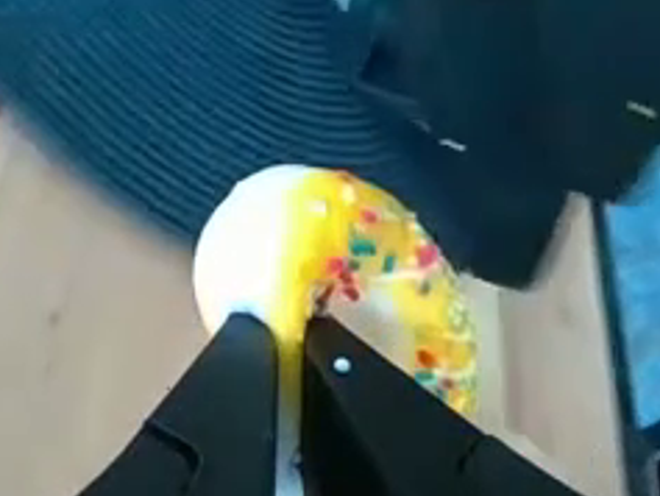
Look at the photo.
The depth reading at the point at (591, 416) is 41 cm.
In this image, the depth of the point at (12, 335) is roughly 19 cm.
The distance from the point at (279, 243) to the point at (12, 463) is 10 cm.
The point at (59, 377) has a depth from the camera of 20 cm.
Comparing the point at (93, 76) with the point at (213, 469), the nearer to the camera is the point at (213, 469).
